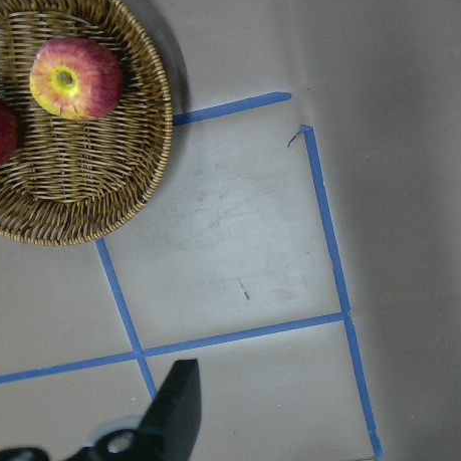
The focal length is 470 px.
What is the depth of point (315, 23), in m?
0.427
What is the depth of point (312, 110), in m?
0.450
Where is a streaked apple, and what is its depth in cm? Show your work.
Pixel: (75, 73)
Opposite edges: (72, 119), (80, 38)
Size in pixels = sqrt((80 - 72)**2 + (119 - 38)**2) = 81 px
True size ~ 6.6 cm
Depth = focal length * true size / size in pixels = 470 * 6.6 / 81 = 38.3 cm
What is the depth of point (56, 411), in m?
0.564
